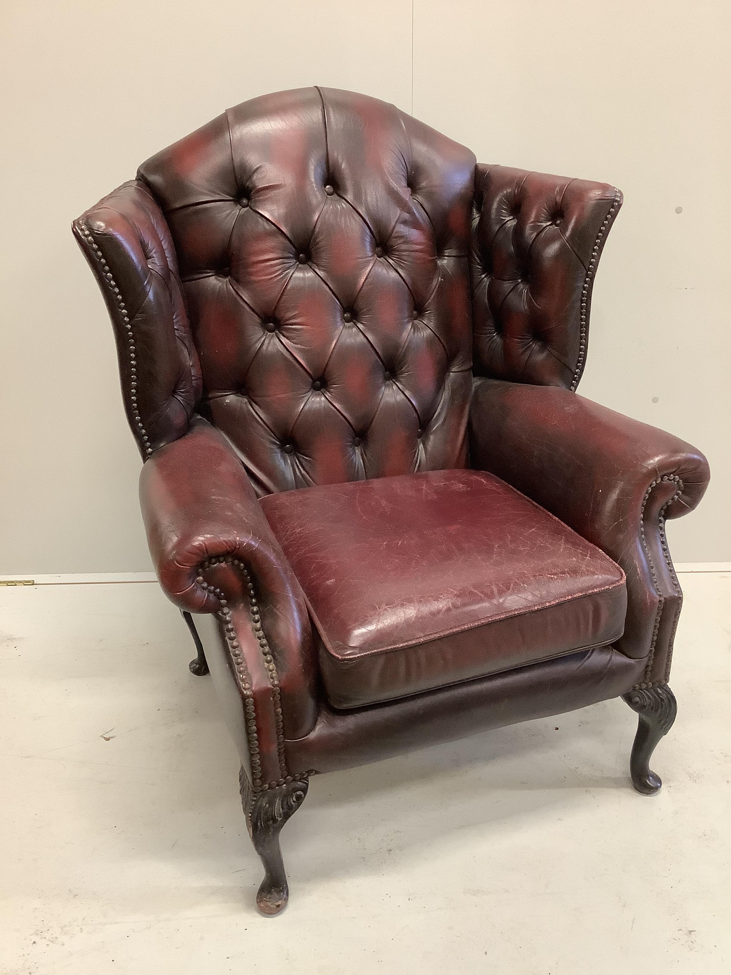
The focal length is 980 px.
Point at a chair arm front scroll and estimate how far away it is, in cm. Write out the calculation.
Location: (233, 577)
Opposite edges: (174, 443), (297, 735)
Size in the image = √((297 - 174)² + (735 - 443)²) = 317 px
Actual size ≈ 43.4 cm
Depth = focal length · actual size / size in the image = 980 · 43.4 / 317 = 134.2 cm
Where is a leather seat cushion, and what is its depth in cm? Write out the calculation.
Location: (440, 581)
Opposite edges: (290, 564), (624, 599)
Size in the image = √((624 - 290)² + (599 - 564)²) = 336 px
Actual size ≈ 48.9 cm
Depth = focal length · actual size / size in the image = 980 · 48.9 / 336 = 142.6 cm
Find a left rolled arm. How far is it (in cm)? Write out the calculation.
Location: (598, 492)
Opposite edges: (482, 378), (680, 604)
Size in the image = √((680 - 482)² + (604 - 378)²) = 300 px
Actual size ≈ 47.2 cm
Depth = focal length · actual size / size in the image = 980 · 47.2 / 300 = 154.2 cm
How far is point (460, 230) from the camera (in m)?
1.837
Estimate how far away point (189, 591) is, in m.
1.278
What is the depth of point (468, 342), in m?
1.892
